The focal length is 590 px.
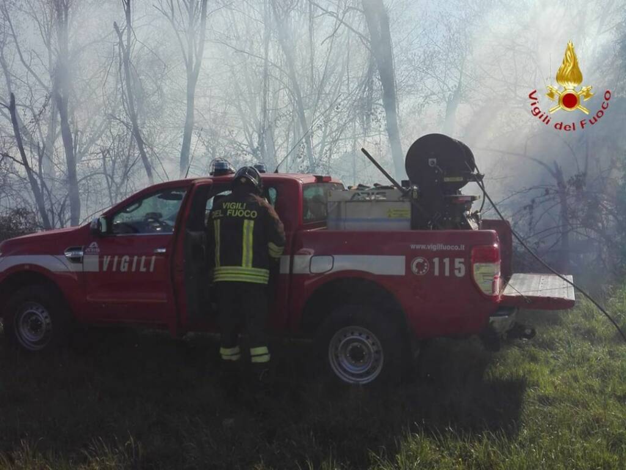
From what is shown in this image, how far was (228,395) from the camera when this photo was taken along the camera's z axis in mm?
4312

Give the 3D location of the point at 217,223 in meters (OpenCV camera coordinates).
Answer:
(-0.72, -0.09, 4.44)

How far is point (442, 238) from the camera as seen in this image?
4055 mm

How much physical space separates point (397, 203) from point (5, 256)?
364 centimetres

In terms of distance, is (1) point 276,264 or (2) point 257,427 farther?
(1) point 276,264

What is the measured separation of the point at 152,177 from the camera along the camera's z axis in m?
11.1

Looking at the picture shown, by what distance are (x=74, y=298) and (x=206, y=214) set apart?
1.41 metres

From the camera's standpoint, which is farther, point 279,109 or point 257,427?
point 279,109

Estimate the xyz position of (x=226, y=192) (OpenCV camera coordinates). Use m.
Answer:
(-0.75, -0.37, 5.08)

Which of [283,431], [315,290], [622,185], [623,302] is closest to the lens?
[283,431]

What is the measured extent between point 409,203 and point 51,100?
9.86m

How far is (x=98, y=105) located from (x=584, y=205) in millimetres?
9139

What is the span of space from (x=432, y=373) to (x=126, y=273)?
266 centimetres

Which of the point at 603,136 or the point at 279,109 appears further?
the point at 279,109

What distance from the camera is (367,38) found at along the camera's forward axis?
1124 cm

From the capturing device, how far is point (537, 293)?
14.3ft

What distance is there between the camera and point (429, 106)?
1252 cm

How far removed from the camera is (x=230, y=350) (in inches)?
174

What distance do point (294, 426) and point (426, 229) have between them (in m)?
1.89

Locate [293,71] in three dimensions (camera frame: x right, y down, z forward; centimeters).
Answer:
(-40, -327, 1177)

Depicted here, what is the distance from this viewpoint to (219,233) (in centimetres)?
442

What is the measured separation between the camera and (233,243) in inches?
171

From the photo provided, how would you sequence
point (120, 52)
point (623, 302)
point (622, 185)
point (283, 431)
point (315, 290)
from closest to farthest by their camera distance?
point (283, 431) → point (315, 290) → point (623, 302) → point (622, 185) → point (120, 52)
